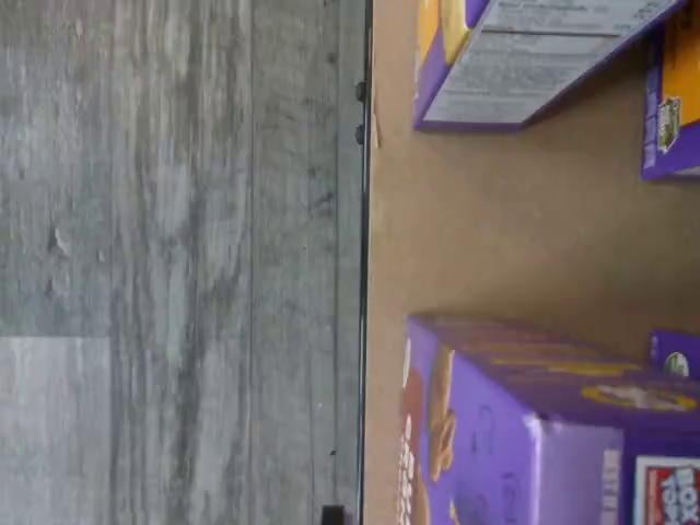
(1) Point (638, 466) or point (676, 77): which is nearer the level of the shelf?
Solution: Point (676, 77)
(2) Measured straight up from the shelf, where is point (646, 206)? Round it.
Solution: About 0cm
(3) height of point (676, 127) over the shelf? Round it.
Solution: About 3cm
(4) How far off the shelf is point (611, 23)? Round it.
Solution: About 14cm
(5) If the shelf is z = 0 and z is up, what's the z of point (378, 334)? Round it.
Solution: About 0cm
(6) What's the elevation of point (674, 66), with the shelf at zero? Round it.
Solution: About 3cm
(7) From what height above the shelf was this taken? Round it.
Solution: About 30cm
